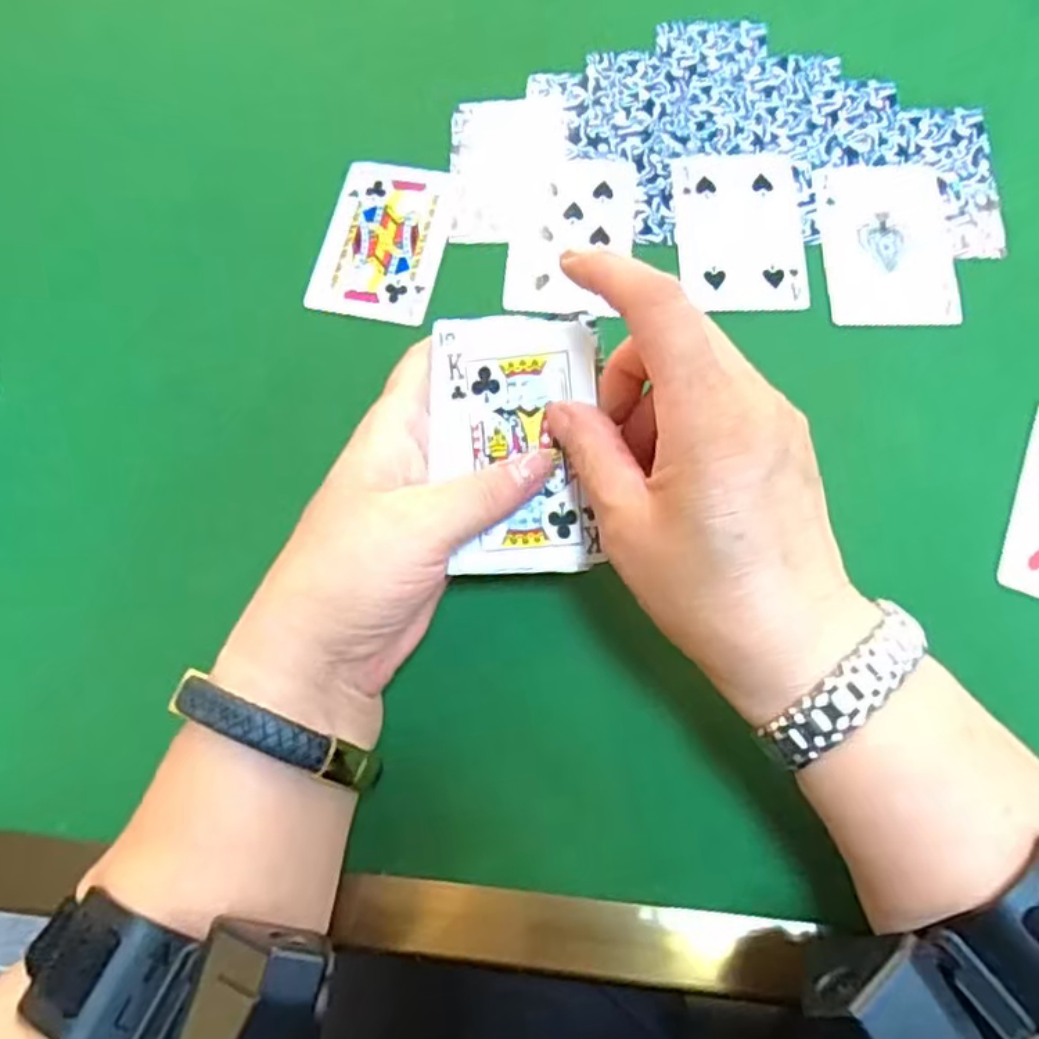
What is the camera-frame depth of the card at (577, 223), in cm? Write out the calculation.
Edge pixels: (571, 159), (571, 315)
Real size across the line of sight ~ 7.4 cm
Size in pixels = 315 - 159 = 156 px
Focal length ~ 860 px
Distance from the camera = focal length * real size / size in pixels = 860 * 7.4 / 156 = 40.8 cm
